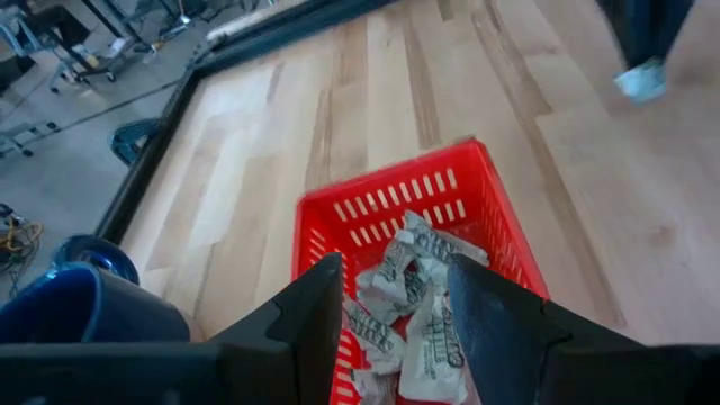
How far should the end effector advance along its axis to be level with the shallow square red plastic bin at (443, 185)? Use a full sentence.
Ignoring sideways offset, the shallow square red plastic bin at (443, 185) is ahead of the fingertips along the gripper's axis by 11.1 cm.
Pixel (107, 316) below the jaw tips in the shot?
Yes.
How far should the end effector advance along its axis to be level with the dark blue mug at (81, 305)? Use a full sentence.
Ignoring sideways offset, the dark blue mug at (81, 305) is ahead of the fingertips along the gripper's axis by 9.7 cm.
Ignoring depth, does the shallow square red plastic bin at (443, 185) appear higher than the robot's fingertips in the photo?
Yes.
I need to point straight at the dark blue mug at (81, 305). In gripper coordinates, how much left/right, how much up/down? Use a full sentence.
Aligning the claw with the dark blue mug at (81, 305) in gripper coordinates takes 19.0 cm to the left and 8.3 cm down.
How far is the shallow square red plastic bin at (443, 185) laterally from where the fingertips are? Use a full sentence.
In the left-right direction, the shallow square red plastic bin at (443, 185) is displaced from the claw by 3.7 cm to the right.
